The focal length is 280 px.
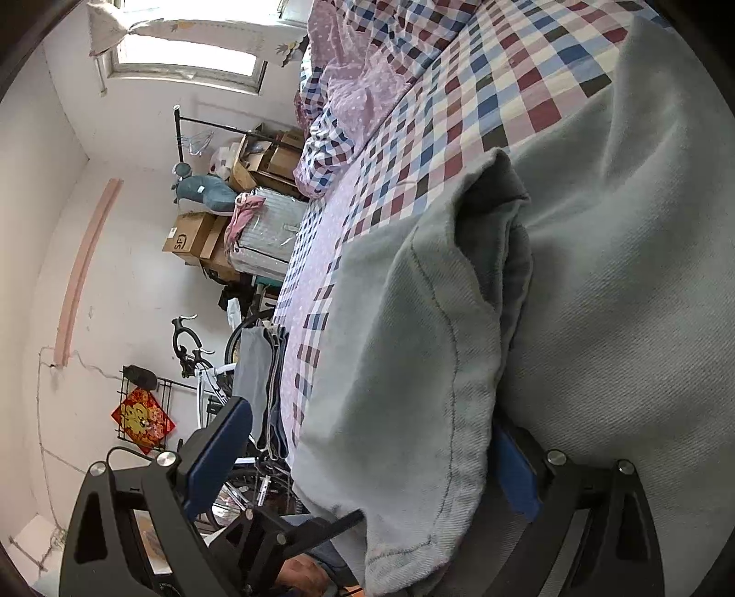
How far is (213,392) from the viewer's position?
1514 millimetres

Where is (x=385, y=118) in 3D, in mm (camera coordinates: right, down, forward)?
(45, -391, 450)

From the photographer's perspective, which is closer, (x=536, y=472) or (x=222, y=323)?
(x=536, y=472)

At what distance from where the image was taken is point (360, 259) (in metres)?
0.233

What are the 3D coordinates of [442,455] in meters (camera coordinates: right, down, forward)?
(0.030, 0.051, 0.094)

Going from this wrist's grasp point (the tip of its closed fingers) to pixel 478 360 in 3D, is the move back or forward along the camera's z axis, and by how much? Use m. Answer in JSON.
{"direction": "back", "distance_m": 0.040}

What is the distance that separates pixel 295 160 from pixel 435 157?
1.374 m

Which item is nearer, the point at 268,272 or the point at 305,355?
the point at 305,355

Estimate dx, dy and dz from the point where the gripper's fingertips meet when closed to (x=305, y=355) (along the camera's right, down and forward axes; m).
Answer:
(-0.084, 0.017, 0.282)

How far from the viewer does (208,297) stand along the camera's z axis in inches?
73.48

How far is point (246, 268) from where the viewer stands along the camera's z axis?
4.737 feet

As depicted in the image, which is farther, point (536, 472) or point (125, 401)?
point (125, 401)

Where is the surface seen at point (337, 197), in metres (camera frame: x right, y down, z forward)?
(-0.057, -0.282, 0.612)

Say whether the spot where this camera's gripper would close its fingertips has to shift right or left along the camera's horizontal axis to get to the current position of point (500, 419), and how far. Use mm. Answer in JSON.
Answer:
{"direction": "right", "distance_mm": 48}

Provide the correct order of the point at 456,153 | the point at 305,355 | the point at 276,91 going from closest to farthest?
1. the point at 456,153
2. the point at 305,355
3. the point at 276,91

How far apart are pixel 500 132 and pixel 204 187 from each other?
175.3 centimetres

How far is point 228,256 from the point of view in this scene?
4.589 ft

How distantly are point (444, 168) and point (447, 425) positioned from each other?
0.218 meters

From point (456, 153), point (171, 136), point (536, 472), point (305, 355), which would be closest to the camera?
point (536, 472)

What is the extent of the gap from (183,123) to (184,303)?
49.68 inches

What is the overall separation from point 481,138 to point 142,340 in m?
2.257

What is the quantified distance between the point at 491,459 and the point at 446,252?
73 mm

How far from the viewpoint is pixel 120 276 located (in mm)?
1543

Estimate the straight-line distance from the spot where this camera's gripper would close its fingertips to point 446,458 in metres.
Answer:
0.050

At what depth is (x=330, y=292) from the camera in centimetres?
40.8

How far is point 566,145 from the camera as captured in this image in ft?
0.278

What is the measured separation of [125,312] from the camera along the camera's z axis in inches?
61.45
